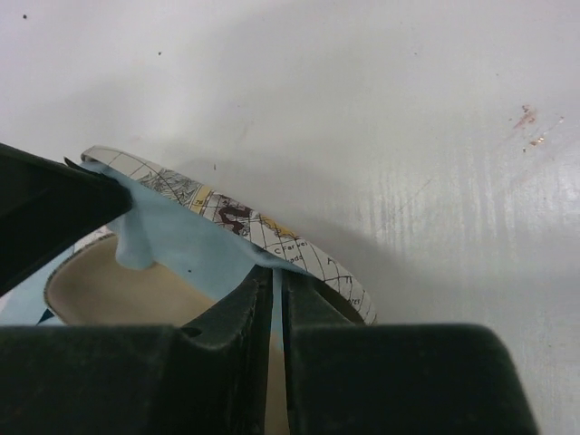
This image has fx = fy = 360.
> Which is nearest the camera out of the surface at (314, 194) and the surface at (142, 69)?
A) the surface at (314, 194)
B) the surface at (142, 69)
A
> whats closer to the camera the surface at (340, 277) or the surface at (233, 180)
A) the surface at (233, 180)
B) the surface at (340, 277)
B
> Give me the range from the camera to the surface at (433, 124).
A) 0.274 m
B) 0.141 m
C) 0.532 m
B
